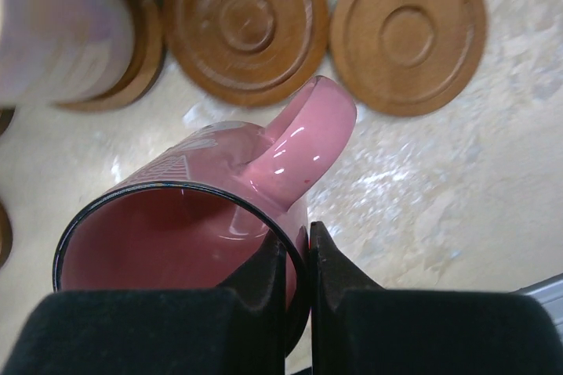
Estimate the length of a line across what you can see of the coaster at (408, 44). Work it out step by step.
Physical span ≈ 10.5 cm
Edge pixels: (332, 57), (481, 57)
Span in the image = 481 − 332 = 149 px
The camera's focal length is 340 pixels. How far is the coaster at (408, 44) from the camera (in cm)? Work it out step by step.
Distance from the camera = focal length × physical span / span in the image = 340 × 10.5 / 149 = 24.0 cm
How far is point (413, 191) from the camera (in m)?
0.28
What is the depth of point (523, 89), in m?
0.26
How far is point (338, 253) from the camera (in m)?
0.10
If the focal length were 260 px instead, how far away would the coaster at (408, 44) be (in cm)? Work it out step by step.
Distance from the camera = focal length × physical span / span in the image = 260 × 10.5 / 149 = 18.3 cm
